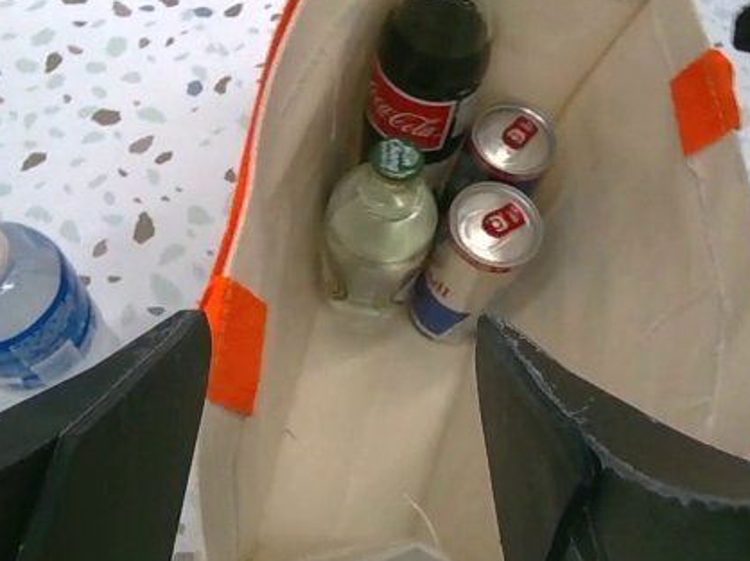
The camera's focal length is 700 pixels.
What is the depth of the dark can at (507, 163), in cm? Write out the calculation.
Real size ≈ 4.6 cm
Edges: (465, 146), (539, 177)
Apparent size = √((539 - 465)² + (177 - 146)²) = 80 px
Distance from the camera = focal length · real size / apparent size = 700 · 4.6 / 80 = 40.2 cm
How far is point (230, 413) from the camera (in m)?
0.218
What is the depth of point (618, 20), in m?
0.347
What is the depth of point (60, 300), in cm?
30.7
